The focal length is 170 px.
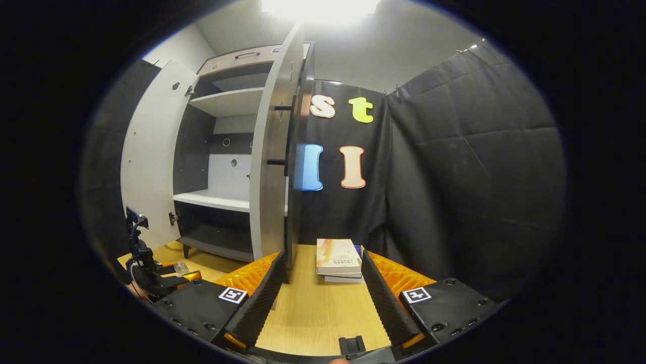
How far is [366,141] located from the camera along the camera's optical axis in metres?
1.073

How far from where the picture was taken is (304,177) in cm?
90.1

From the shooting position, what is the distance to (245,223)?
0.758 meters

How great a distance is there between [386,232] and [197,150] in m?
1.320

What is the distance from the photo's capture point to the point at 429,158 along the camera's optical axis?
0.726 metres

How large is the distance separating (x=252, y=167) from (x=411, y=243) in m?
0.956

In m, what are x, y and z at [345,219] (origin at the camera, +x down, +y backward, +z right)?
(0.254, -1.035, 0.147)

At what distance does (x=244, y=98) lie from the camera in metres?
0.529

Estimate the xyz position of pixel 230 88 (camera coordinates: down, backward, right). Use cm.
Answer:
(-60.6, -62.0, -51.2)

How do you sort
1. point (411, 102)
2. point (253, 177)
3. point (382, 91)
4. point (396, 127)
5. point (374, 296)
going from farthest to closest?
point (382, 91)
point (396, 127)
point (411, 102)
point (253, 177)
point (374, 296)

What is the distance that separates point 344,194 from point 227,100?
896 mm

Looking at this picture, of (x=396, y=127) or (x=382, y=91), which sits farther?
(x=382, y=91)

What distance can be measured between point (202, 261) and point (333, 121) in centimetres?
122.6

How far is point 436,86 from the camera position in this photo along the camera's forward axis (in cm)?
57.6

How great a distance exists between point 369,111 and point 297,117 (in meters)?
0.906

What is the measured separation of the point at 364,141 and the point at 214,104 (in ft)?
3.164

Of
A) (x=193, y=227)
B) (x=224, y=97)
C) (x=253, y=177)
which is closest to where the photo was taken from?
(x=253, y=177)

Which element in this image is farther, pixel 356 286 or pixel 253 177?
pixel 356 286

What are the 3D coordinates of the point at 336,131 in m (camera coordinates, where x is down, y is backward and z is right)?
(-0.416, -1.026, 0.088)

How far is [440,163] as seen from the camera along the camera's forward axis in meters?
0.649

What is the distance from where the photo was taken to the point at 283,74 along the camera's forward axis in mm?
234

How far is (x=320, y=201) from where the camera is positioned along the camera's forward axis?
0.984m

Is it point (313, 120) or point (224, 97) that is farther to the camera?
point (313, 120)
